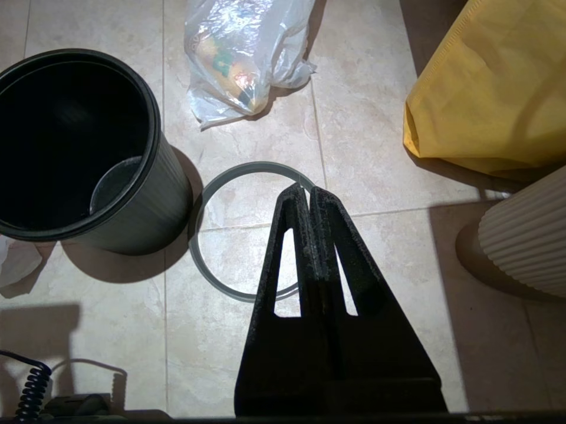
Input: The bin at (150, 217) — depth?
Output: 0.548 m.
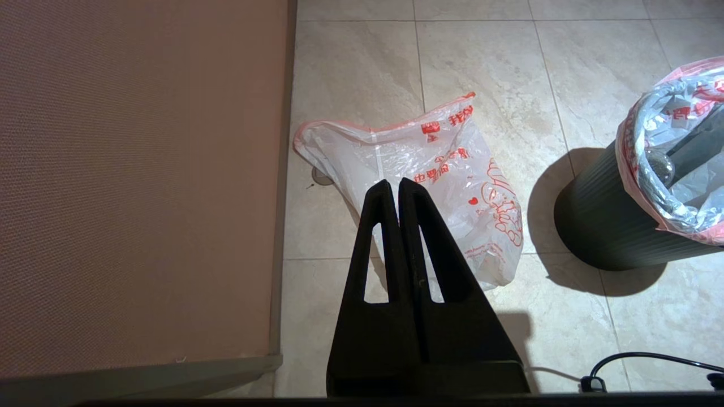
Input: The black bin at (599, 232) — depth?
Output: 0.611 m.
